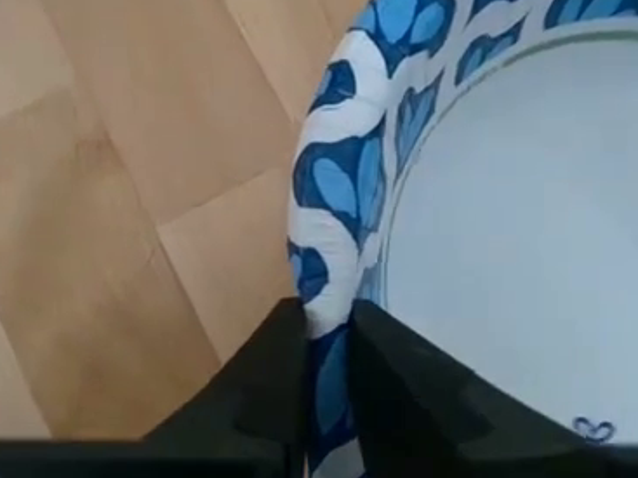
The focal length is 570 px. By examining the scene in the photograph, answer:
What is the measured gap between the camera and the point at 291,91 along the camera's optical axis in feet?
0.52

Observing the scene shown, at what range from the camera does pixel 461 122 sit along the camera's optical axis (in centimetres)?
15.7

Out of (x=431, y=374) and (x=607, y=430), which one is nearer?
(x=431, y=374)

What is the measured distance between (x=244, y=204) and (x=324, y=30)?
0.186 ft

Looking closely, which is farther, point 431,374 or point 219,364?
point 219,364

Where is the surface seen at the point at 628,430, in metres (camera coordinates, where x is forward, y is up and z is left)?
(0.146, -0.047, -0.076)

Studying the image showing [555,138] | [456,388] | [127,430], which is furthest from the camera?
[555,138]

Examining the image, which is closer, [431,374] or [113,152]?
[431,374]

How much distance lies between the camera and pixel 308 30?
0.536ft

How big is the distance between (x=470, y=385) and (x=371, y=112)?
0.178 ft

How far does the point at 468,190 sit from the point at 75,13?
0.401 feet

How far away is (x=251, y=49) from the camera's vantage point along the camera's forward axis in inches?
6.32

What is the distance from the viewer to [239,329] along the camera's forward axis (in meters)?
0.15

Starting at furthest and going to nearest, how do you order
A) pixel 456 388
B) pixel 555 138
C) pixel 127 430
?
pixel 555 138 > pixel 127 430 > pixel 456 388

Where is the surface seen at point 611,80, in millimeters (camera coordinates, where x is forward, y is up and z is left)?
(162, 43, -80)

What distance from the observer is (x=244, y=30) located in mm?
161

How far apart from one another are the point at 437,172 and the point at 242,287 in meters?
0.06

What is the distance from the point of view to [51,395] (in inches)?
5.45

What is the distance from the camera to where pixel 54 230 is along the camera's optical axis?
0.478 feet

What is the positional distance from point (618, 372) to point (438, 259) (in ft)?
0.17

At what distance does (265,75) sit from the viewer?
160 millimetres

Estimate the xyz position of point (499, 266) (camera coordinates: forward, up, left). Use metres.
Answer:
(0.151, -0.007, -0.047)

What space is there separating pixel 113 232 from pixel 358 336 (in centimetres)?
8.5
